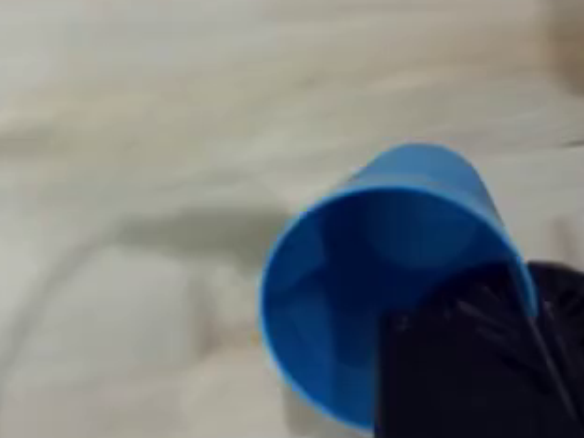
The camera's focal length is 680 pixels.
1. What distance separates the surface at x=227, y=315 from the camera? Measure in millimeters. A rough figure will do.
396 millimeters
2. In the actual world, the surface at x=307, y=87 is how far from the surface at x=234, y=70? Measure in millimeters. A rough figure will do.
44 millimeters
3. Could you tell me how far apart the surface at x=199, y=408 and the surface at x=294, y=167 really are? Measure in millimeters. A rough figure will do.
150 millimeters
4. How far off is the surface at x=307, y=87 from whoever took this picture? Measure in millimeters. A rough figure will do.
417 millimeters
